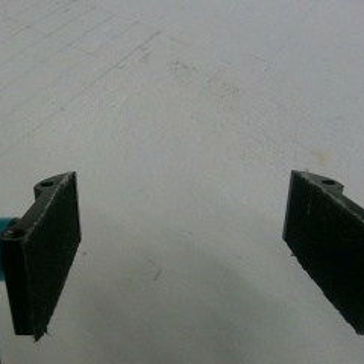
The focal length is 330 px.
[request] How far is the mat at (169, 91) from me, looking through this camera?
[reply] around 7.4 inches
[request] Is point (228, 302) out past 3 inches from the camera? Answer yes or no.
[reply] yes
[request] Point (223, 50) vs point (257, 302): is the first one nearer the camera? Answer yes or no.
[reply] no
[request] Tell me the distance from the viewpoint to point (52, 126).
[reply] around 6.5 inches
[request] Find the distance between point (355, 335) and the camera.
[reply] around 4.7 inches
